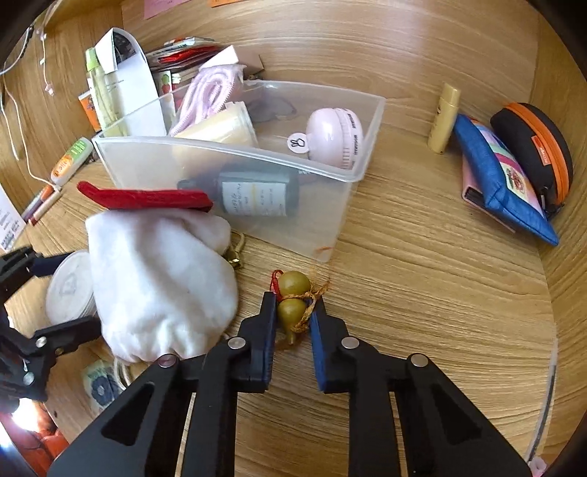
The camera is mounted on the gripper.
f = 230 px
> Depth reading at the small olive gourd charm @ (292, 297)? No need to be exact. Write numbers in words.
five inches
> Depth reading at the pink round case @ (336, 139)? No need to be exact. Write numbers in words.
six inches
> Depth reading at the dark bottle @ (253, 195)? No need to be exact. Write numbers in words.
five inches
> Depth reading at point (139, 77)? No need to be exact. Write numbers in words.
eight inches
> Depth reading at point (207, 139)? No need to be exact. Write numbers in words.
six inches
> Depth reading at point (153, 147)? No need to be exact. Write numbers in words.
five inches
> What is the Euclidean distance between the pink round case @ (336, 139) and the dark bottle @ (253, 195)? No need to be exact. Write numbers in words.
three inches
